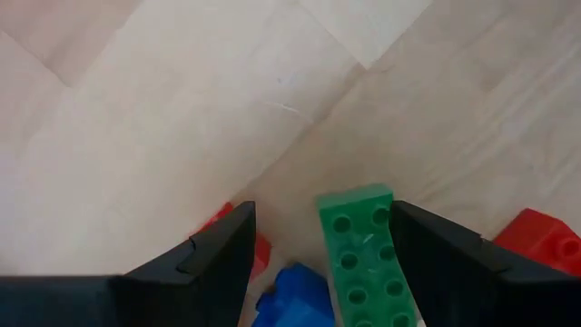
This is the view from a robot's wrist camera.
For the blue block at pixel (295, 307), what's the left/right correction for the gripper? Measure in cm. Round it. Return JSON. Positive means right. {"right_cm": -1}
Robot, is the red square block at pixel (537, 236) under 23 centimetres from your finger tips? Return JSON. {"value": true}
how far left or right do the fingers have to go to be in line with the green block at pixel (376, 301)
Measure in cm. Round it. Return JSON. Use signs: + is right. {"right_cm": 3}
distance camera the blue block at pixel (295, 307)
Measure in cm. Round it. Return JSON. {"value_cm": 13}
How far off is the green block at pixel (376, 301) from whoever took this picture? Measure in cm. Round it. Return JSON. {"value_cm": 13}
